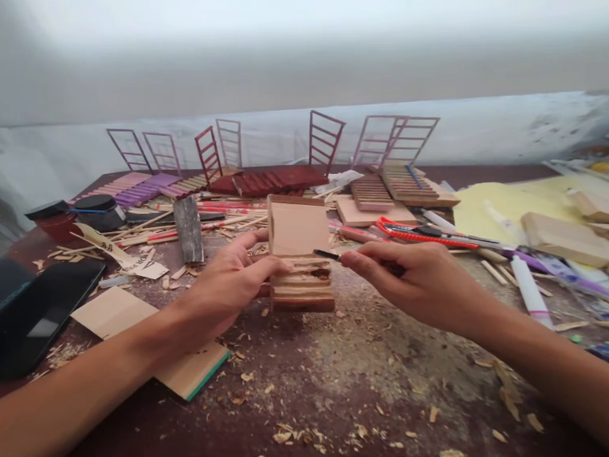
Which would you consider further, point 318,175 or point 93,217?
point 318,175

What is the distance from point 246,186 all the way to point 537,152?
2.170ft

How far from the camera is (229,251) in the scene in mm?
220

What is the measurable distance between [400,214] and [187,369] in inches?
15.25

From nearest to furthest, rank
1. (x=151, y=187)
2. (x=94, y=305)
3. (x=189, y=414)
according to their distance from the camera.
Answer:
(x=189, y=414) < (x=94, y=305) < (x=151, y=187)

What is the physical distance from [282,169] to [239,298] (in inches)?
15.21

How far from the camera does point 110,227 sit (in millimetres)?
363

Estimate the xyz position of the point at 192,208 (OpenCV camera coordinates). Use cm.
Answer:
(-17.2, -4.1, 37.4)

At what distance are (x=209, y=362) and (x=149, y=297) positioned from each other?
127 millimetres

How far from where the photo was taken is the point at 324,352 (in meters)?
0.238

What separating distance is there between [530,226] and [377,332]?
298 mm

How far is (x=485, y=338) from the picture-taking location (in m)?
0.204

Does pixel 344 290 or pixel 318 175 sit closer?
pixel 344 290

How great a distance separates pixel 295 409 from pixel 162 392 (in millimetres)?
111

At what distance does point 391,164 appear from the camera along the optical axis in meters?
0.569

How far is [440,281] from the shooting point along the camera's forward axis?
0.695 feet

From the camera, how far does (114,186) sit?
0.457 meters

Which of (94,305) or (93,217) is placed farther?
(93,217)

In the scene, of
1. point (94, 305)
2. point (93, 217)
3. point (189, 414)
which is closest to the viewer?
point (189, 414)

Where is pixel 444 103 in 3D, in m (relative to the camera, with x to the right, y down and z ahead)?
(0.257, -0.312, 0.571)

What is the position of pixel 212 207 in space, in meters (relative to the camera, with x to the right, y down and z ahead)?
(-0.154, -0.047, 0.415)

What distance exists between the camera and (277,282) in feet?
0.780

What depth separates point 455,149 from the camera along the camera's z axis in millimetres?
659
